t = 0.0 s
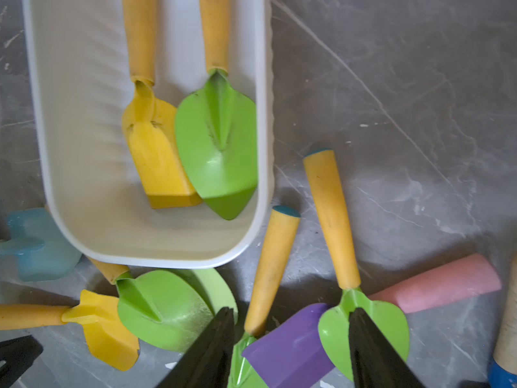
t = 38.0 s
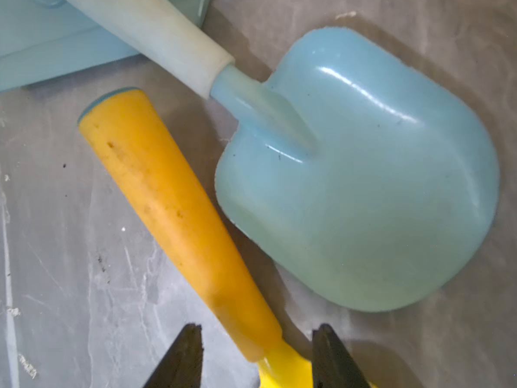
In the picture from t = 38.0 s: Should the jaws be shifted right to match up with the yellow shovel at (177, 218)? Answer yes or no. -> No.
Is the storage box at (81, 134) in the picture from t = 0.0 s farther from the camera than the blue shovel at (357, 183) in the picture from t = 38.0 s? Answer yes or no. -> Yes.
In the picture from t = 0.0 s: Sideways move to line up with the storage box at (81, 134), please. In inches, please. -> 6.4in to the left.
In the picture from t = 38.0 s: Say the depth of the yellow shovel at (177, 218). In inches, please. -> Around 4.1in.
